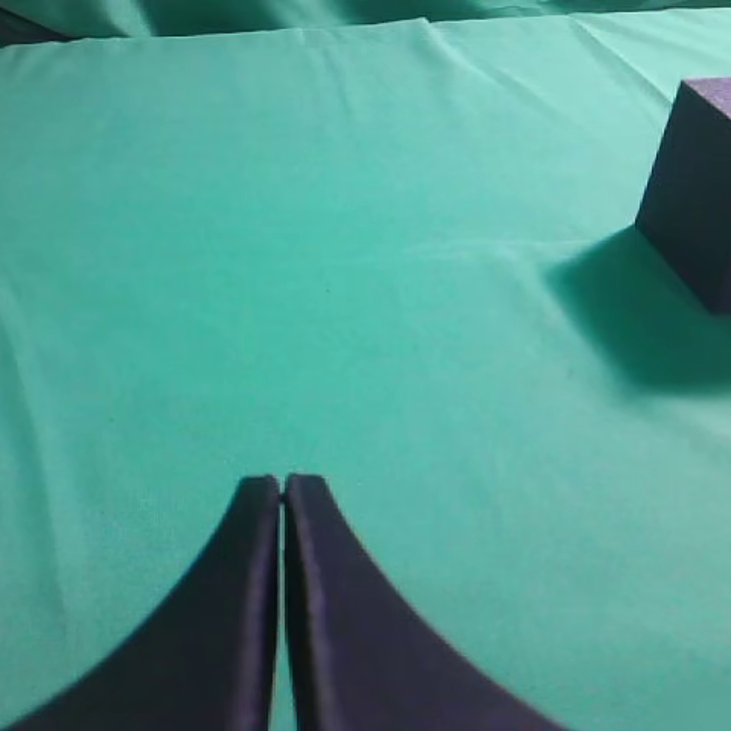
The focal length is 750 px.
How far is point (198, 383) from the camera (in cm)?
32.5
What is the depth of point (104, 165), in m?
0.476
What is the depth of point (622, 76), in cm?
52.9
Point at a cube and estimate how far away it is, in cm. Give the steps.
Location: (710, 183)
Endpoints: (696, 78), (696, 296)
Span in the image = 296 − 78 = 218 px
True span ≈ 9.9 cm
Distance from the camera = focal length × true span ÷ span in the image = 750 × 9.9 ÷ 218 = 34.1 cm
